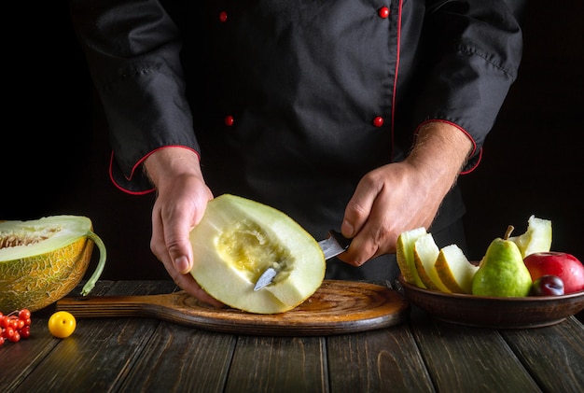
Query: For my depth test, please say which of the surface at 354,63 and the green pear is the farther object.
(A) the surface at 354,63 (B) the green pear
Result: A
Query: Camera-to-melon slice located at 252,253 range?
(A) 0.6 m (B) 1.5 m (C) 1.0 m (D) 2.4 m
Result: B
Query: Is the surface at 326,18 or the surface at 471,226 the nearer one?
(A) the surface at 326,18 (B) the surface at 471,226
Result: A
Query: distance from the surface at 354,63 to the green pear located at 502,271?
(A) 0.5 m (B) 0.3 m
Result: A
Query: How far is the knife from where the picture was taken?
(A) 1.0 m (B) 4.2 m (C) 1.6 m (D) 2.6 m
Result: C
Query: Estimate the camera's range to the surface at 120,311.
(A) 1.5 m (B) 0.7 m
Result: A
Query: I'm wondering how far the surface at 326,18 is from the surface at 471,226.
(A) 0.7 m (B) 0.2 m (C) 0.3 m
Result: A
